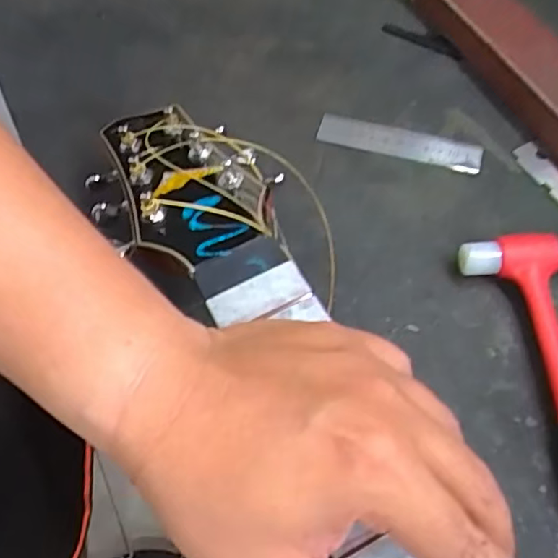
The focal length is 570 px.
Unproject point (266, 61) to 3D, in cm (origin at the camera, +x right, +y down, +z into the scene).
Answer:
(-1.0, -17.8, 46.6)

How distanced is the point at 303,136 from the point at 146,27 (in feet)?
0.614

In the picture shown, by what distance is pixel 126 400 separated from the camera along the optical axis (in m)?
0.176

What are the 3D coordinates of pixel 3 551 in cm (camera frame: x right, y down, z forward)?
(-25.5, 25.2, 53.0)

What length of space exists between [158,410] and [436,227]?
10.42 inches

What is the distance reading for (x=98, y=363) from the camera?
17.8 cm

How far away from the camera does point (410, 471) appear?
0.166 meters

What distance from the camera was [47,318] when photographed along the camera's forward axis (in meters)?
0.180

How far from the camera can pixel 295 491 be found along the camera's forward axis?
0.533 feet

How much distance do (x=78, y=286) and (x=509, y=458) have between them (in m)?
0.251

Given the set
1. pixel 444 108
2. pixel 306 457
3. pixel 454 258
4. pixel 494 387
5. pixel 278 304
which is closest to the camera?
pixel 306 457

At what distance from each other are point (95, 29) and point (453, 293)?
38.1cm

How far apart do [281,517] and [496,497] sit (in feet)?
0.252

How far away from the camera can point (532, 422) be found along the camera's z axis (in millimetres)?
324

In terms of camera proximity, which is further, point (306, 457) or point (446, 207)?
point (446, 207)

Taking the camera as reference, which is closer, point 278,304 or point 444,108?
point 278,304

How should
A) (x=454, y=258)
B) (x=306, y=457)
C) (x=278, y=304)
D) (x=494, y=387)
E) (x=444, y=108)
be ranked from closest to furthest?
(x=306, y=457) < (x=278, y=304) < (x=494, y=387) < (x=454, y=258) < (x=444, y=108)

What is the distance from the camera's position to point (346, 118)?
43.3 centimetres

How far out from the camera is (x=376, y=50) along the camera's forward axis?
18.47 inches

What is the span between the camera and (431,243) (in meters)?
0.381

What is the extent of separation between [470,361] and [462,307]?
0.036 m

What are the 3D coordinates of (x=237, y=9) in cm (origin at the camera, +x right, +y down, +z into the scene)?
(-3.6, -23.1, 49.1)

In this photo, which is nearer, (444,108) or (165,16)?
(444,108)
